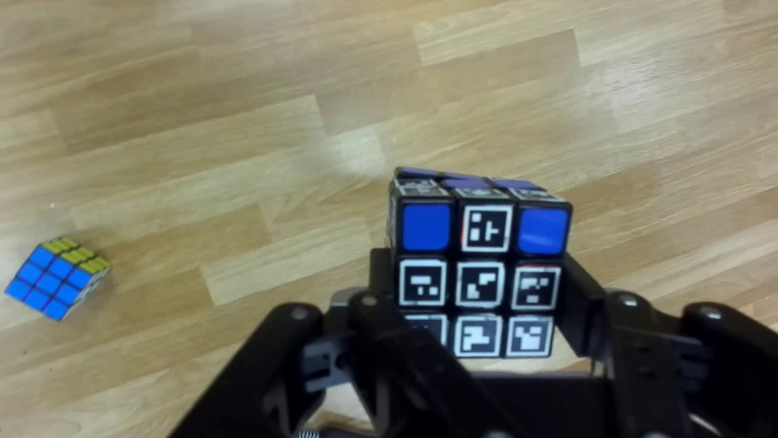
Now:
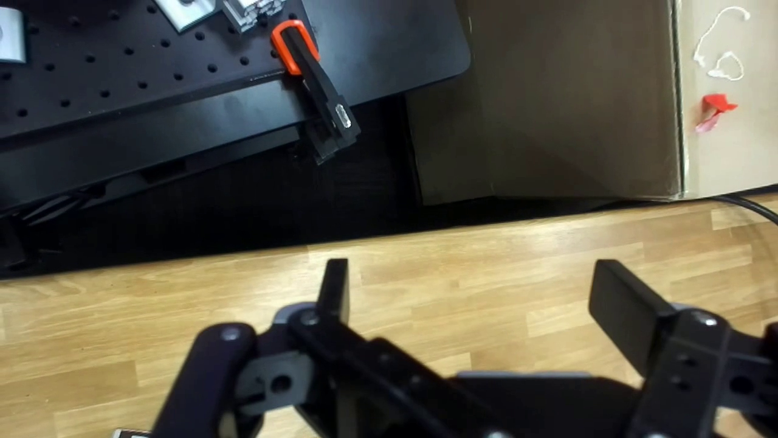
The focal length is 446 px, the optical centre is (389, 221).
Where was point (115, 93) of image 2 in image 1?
out of view
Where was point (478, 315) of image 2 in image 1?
[324, 29]
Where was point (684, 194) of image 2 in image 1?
out of view
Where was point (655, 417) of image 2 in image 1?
on the gripper
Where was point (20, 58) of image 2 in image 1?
out of view
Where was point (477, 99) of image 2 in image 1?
out of view
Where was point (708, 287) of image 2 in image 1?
out of view
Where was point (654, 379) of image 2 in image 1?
on the gripper
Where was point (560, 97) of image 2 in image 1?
out of view
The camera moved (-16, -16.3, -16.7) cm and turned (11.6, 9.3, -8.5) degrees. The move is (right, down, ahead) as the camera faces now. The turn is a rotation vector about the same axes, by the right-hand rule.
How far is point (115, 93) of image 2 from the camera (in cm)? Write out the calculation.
Match in image 1: out of view, so can't triangulate
Estimated depth: about 33.2 cm
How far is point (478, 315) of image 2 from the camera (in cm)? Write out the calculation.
Match in image 1: (324, 29)
Lens distortion: small
With the camera's turn undone = (324, 29) rotated by (-11.6, -9.3, 8.5) degrees = (277, 112)
Shift in y = 112 - 315 = -203 px
Pixels from centre = 112 - 221 = -109 px
Depth = (focal length * move down - pixels from centre * move ahead) / shift = (446 * (-16.3) - (-109) * (-16.7)) / (-203) = (-7269.8 - 1820.3) / (-203) = -9090.1 / (-203) = 44.8 cm
